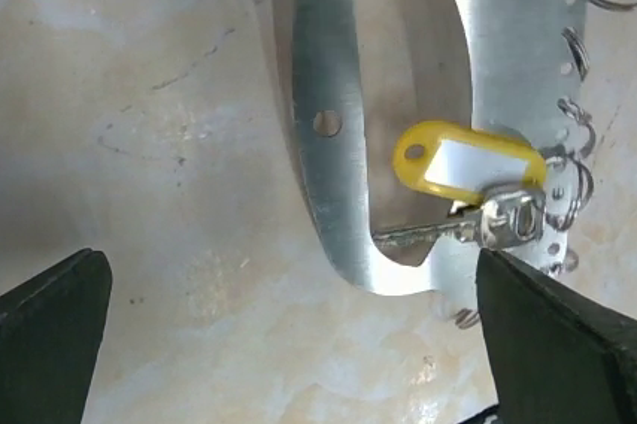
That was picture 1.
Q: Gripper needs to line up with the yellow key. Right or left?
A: right
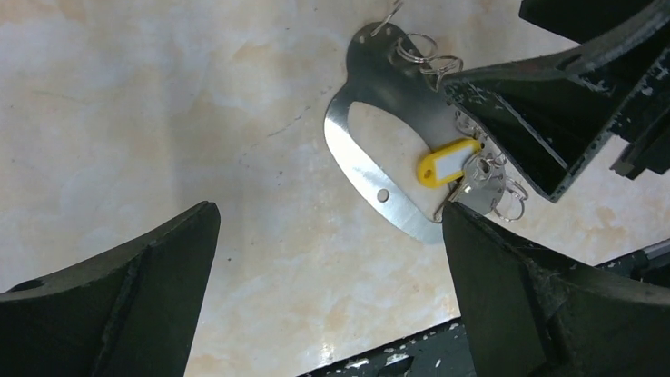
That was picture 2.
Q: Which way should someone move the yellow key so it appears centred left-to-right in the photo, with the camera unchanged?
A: left
